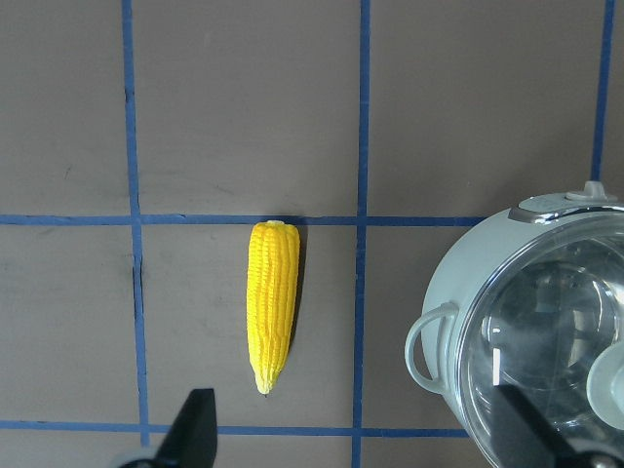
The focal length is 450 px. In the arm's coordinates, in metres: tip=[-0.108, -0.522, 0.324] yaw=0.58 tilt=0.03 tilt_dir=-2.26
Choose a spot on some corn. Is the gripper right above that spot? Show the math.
Corn: at (273, 301)
Spot straight below the gripper: (334, 254)
Error right in the image ≈ -0.060 m
Error up in the image ≈ -0.039 m
Image right, in the arm's axes = (cos(yaw), sin(yaw)) = (cos(0.58), sin(0.58)) = (0.836, 0.548)
Image up, in the arm's axes = (-sin(yaw), cos(yaw)) = (-0.548, 0.836)
Move = error right · image right + error up · image up = -0.060 · (0.836, 0.548) + (-0.039) · (-0.548, 0.836) = (-0.029, -0.065) m
New position = tip + move = (-0.108, -0.522) + (-0.029, -0.065) = (-0.137, -0.587) m
Distance to move = √((-0.029)² + (-0.065)²) = 0.071 m
Lined up (within 0.02 m)? 0.071 ≥ 0.02, so no
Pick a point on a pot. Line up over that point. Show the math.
Pot: at (458, 284)
Spot straight below the gripper: (334, 254)
Error right in the image ≈ 0.106 m
Error up in the image ≈ -0.012 m
Image right, in the arm's axes = (cos(yaw), sin(yaw)) = (cos(0.58), sin(0.58)) = (0.836, 0.548)
Image up, in the arm's axes = (-sin(yaw), cos(yaw)) = (-0.548, 0.836)
Move = error right · image right + error up · image up = 0.106 · (0.836, 0.548) + (-0.012) · (-0.548, 0.836) = (0.095, 0.048) m
New position = tip + move = (-0.108, -0.522) + (0.095, 0.048) = (-0.013, -0.474) m
Distance to move = √(0.095² + 0.048²) = 0.106 m
Lined up before the move (within 0.02 m)? 0.106 ≥ 0.02, so no
